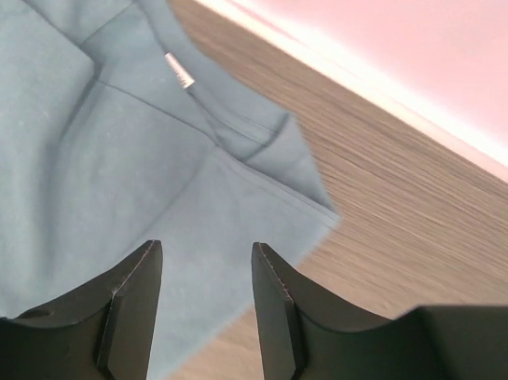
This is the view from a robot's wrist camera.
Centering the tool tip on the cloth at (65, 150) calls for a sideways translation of 8.7 cm left.
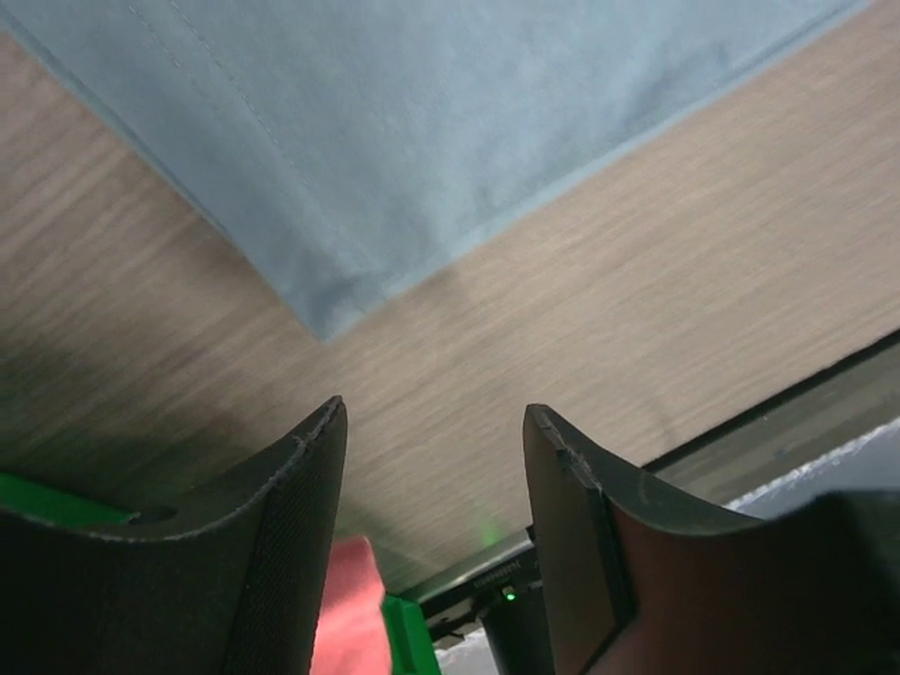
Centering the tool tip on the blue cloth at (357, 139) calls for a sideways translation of 1.8 cm left.
